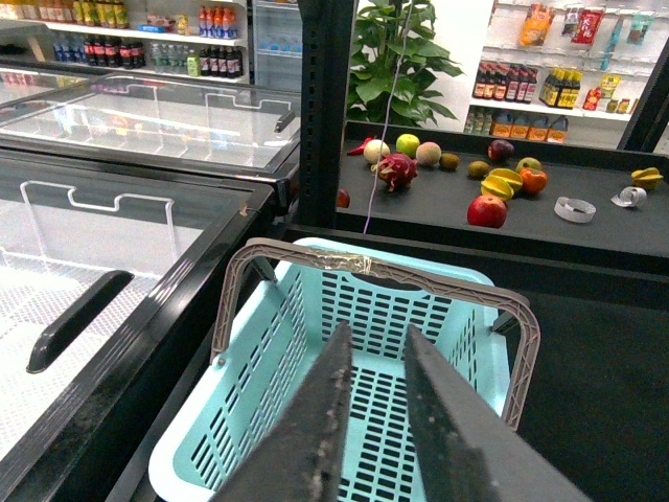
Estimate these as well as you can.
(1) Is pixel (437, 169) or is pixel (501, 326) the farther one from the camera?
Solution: Pixel (437, 169).
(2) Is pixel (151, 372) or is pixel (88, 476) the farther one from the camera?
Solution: Pixel (151, 372).
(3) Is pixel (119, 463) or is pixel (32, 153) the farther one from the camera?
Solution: Pixel (32, 153).
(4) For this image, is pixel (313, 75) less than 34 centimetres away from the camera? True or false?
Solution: False.
